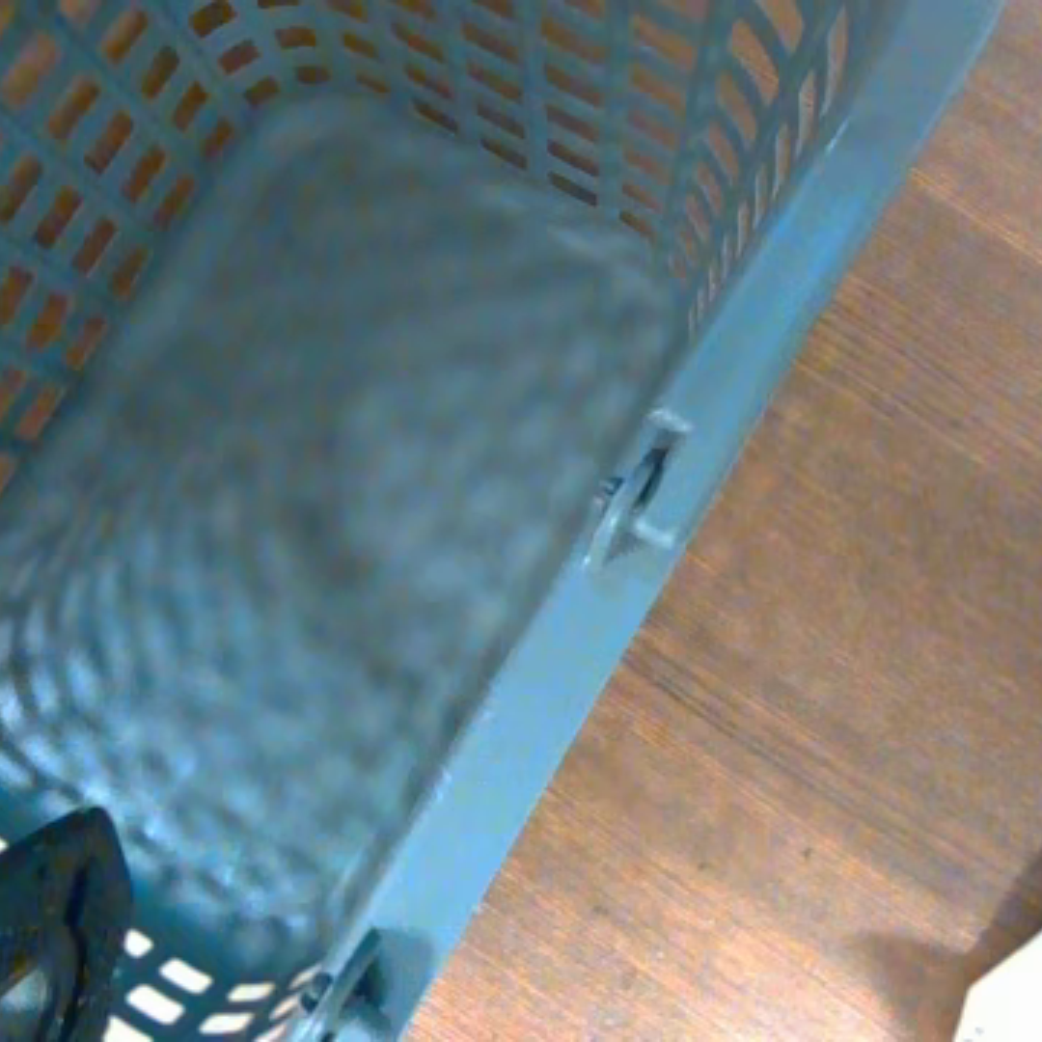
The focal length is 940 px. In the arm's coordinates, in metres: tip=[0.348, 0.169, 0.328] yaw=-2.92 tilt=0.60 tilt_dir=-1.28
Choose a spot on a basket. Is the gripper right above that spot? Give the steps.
Basket: at (334, 276)
Spot straight below the gripper: (628, 704)
Gap right in the picture ≈ -0.134 m
Gap up in the picture ≈ 0.190 m
Picture right, in the arm's axes = (cos(yaw), sin(yaw)) = (cos(-2.92), sin(-2.92)) = (-0.976, -0.220)
Picture up, in the arm's axes = (-sin(yaw), cos(yaw)) = (0.220, -0.976)
Move = gap right · picture right + gap up · picture up = -0.134 · (-0.976, -0.220) + 0.190 · (0.220, -0.976) = (0.173, -0.156) m
Goal = tip + move = (0.348, 0.169) + (0.173, -0.156) = (0.521, 0.013) m
Length of the move = √(0.173² + (-0.156)²) = 0.233 m
Lined up (within 0.02 m)? 0.233 ≥ 0.02, so no
